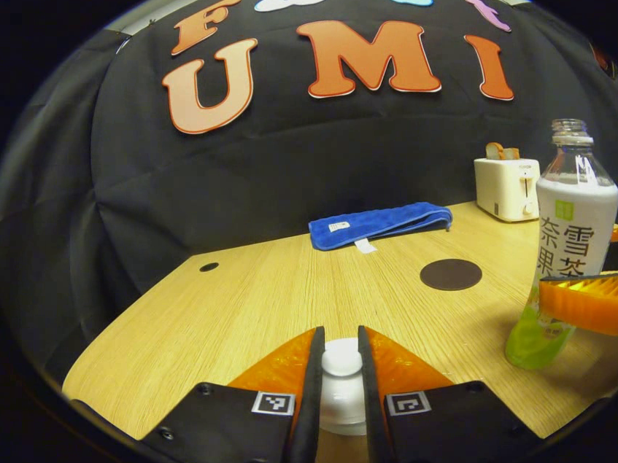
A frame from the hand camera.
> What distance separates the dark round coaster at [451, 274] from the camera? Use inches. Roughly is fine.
About 12 inches.
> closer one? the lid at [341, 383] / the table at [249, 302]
The lid is in front.
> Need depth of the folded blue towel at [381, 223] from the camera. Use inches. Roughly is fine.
About 22 inches from the camera.
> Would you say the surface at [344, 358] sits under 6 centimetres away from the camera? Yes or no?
no
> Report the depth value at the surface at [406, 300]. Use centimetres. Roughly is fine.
28 centimetres, roughly.
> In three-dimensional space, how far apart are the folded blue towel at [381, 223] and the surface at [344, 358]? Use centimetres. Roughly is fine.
Just about 48 centimetres.
